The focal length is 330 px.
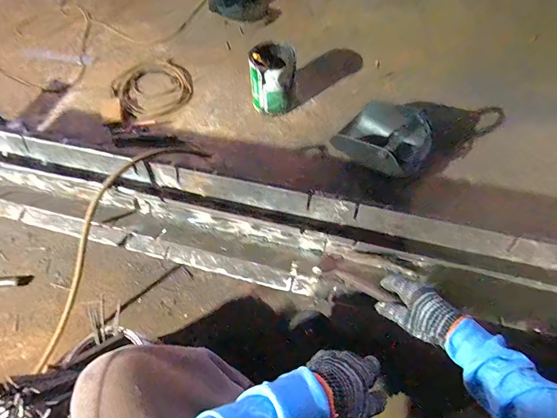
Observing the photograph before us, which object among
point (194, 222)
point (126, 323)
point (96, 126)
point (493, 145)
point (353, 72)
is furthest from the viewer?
point (353, 72)

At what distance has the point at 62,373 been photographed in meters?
0.52

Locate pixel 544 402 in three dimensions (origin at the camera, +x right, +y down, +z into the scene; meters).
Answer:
(0.302, 0.220, 0.372)

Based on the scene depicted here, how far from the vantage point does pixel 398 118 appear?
42.41 inches

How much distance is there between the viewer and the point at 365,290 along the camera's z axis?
546mm

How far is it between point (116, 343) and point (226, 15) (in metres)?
1.48

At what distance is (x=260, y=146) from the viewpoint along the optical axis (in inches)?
45.80

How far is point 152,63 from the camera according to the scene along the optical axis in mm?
1440

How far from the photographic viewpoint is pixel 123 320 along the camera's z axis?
85.6cm

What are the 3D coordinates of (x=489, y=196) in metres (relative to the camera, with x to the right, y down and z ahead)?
(0.730, -0.044, 1.146)

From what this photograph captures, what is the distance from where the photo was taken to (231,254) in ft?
2.20

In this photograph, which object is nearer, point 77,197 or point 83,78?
point 77,197

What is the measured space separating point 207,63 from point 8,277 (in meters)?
1.13

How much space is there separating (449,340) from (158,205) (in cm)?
60.9

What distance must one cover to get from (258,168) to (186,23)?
1.01 meters

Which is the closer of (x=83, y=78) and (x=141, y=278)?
(x=141, y=278)

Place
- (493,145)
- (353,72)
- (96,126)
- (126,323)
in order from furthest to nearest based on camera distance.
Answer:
(353,72) > (96,126) > (493,145) > (126,323)

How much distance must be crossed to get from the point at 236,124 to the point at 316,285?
0.80 metres

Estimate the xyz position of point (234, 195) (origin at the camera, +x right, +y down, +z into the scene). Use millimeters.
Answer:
(-95, -30, 713)

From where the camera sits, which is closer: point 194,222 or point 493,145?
point 194,222

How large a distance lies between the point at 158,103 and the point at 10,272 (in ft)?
2.54

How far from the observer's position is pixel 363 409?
1.269ft

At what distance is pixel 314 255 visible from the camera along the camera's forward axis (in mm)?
687
